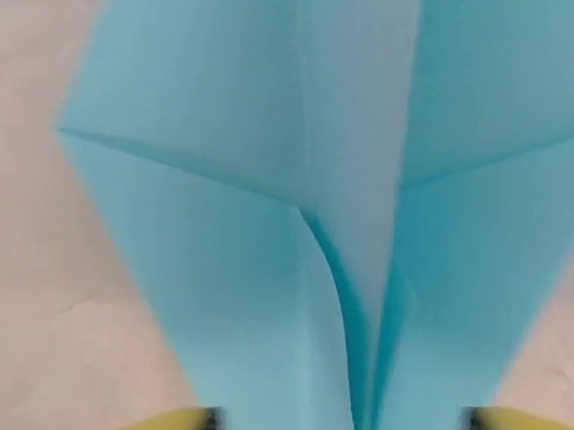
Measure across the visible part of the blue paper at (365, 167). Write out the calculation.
Real size ≈ 10.8 cm
Edges: (98, 25), (561, 271)
Size in the image = √((561 - 98)² + (271 - 25)²) = 524 px
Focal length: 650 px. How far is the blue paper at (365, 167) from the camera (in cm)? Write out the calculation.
Depth = focal length · real size / size in the image = 650 · 10.8 / 524 = 13.4 cm
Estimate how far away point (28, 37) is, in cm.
13.0
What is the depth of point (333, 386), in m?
0.129
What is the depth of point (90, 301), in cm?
13.4
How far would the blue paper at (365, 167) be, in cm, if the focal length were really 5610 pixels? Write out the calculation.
Depth = focal length · real size / size in the image = 5610 · 10.8 / 524 = 115.6 cm
